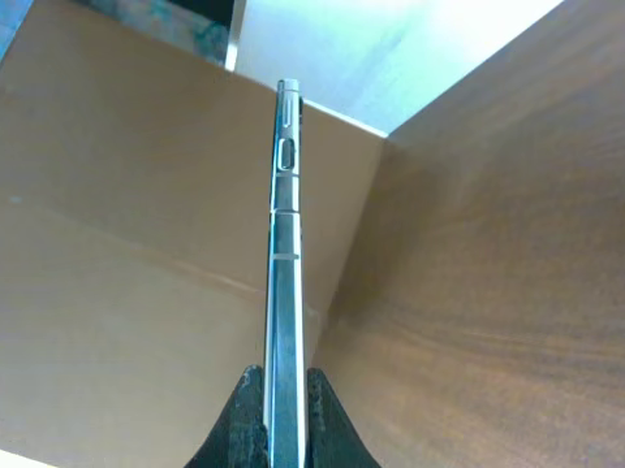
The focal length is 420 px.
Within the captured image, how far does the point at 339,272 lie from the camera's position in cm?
87.2

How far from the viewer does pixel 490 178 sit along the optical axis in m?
0.502

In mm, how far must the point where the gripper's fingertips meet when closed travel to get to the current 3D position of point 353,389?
563

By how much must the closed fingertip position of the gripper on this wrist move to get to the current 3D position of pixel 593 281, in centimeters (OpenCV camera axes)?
(21.3, 0.1, 22.8)

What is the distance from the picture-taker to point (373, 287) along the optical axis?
694mm

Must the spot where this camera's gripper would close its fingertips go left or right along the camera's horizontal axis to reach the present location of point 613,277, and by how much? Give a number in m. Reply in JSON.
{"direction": "right", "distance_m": 0.219}

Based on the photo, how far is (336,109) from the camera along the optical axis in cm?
90.4

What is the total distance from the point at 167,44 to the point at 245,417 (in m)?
0.944

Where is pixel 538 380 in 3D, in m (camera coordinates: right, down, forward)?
(0.174, 0.113, 0.333)

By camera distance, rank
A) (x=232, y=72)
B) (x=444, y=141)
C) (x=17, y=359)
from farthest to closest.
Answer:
(x=232, y=72) > (x=17, y=359) > (x=444, y=141)

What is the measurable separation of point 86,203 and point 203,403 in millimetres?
434

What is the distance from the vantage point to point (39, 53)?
0.794 m

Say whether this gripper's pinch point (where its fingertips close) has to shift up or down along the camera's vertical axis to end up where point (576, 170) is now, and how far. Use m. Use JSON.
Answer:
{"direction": "up", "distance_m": 0.090}

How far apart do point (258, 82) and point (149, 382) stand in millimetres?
639

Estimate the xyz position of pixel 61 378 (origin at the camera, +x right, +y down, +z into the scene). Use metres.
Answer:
(-0.442, 0.256, 0.720)

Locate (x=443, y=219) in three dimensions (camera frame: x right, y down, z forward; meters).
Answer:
(0.172, -0.020, 0.567)

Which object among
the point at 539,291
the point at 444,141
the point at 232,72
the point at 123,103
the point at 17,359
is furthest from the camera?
the point at 232,72

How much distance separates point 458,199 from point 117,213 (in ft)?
1.983

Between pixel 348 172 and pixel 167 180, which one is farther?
pixel 348 172

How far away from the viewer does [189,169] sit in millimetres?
833

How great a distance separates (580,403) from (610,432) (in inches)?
1.03

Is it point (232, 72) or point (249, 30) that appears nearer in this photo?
point (249, 30)

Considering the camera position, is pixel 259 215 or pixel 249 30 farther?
pixel 259 215

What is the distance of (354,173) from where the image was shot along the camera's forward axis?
918 millimetres

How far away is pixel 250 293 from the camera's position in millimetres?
827

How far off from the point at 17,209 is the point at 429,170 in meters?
0.725

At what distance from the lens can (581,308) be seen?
0.323 metres
